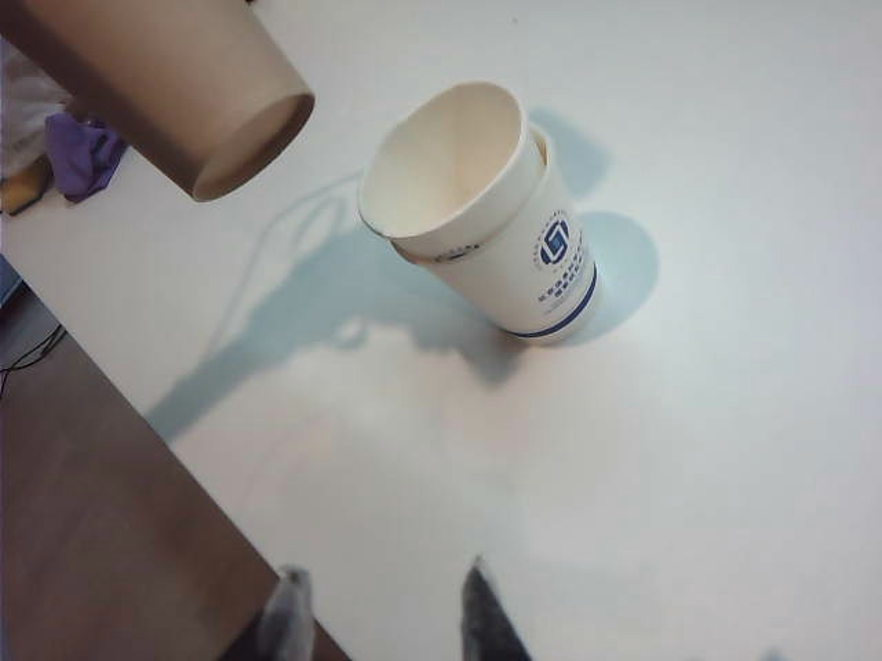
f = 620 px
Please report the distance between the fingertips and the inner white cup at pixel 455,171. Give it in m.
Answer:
about 0.202 meters
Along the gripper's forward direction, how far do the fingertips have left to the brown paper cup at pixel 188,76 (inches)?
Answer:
about 5.1 inches
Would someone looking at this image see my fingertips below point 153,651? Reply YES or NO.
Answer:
NO
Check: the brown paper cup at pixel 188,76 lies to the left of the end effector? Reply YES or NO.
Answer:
YES
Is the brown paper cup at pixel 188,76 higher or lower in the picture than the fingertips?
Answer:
higher
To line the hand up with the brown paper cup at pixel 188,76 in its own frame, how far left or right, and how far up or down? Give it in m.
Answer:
left by 0.069 meters / up by 0.049 meters
